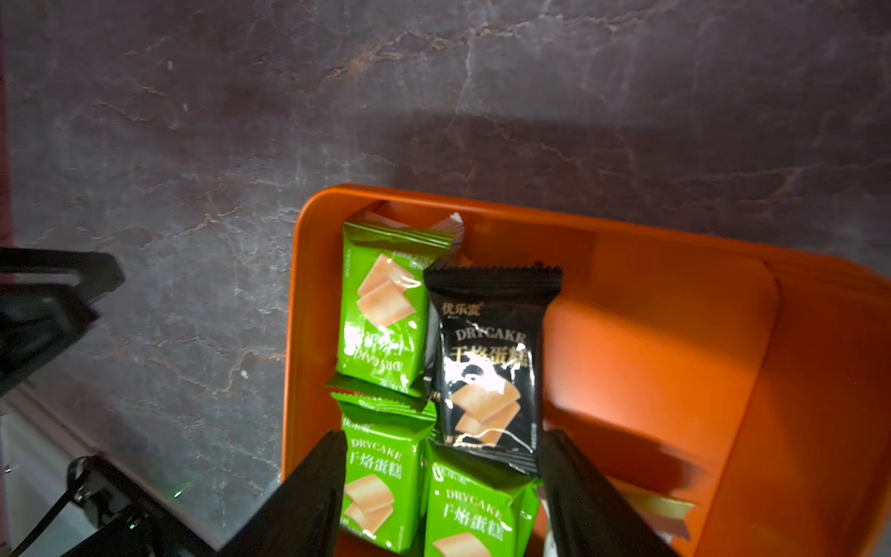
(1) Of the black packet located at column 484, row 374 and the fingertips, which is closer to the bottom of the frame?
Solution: the fingertips
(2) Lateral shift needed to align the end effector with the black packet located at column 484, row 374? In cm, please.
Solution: right by 1.8 centimeters
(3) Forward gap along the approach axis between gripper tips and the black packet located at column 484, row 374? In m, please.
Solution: 0.037 meters
